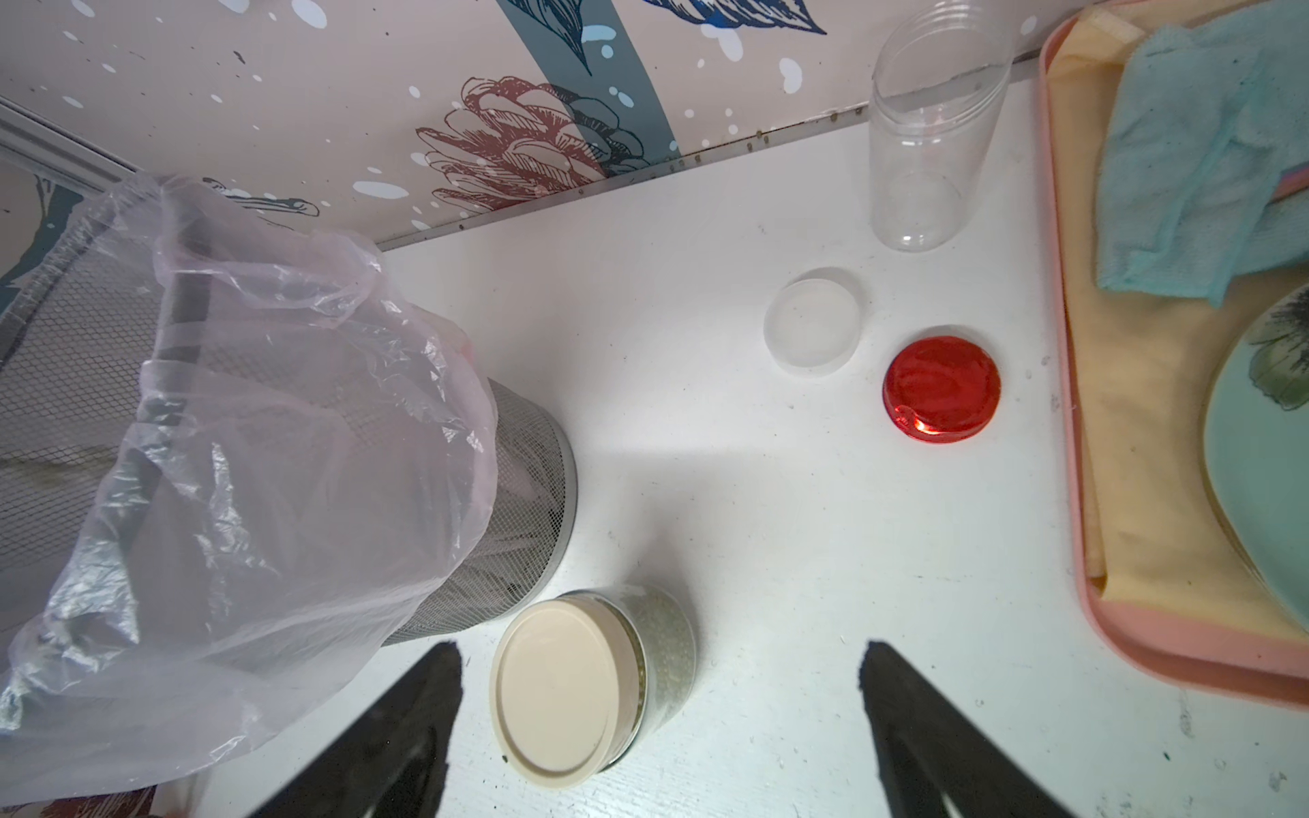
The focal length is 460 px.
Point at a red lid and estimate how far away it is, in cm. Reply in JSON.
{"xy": [943, 379], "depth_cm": 28.8}
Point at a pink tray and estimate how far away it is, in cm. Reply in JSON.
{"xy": [1197, 654], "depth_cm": 22.1}
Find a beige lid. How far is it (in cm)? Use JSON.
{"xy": [566, 683], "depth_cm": 23.0}
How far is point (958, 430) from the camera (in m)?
0.280
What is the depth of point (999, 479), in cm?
27.4
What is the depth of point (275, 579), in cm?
16.1
